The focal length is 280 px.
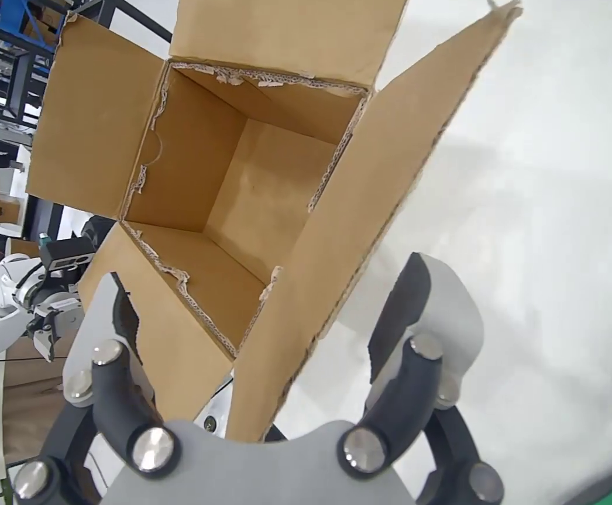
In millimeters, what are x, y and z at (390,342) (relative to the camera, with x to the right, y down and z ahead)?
(25, 28, 90)

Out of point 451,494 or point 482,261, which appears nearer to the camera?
point 451,494

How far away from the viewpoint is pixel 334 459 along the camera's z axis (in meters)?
0.061

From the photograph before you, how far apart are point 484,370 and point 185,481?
0.308m

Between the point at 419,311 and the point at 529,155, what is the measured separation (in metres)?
0.276

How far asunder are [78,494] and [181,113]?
1.360 feet

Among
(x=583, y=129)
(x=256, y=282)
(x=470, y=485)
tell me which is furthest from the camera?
(x=256, y=282)

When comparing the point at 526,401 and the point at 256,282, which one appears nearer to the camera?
the point at 526,401

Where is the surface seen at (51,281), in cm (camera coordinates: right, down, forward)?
(-38.2, 4.6, 38.2)

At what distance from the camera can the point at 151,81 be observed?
0.326m

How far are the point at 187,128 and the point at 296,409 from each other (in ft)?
1.376

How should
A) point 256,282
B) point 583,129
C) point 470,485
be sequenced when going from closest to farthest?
point 470,485 < point 583,129 < point 256,282

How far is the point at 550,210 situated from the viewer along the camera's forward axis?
263 mm

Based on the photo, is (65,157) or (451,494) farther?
(65,157)

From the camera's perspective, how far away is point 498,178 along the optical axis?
0.284 meters

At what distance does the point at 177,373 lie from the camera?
0.260 metres

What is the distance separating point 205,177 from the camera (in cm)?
44.3

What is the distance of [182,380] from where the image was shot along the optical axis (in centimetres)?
25.6

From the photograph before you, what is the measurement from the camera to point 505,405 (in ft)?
0.898

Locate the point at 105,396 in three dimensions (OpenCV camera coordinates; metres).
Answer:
(-0.049, 0.036, 0.065)

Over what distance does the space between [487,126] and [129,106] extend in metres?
0.409

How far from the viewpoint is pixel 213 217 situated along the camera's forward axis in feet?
1.586

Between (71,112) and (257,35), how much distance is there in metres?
0.237
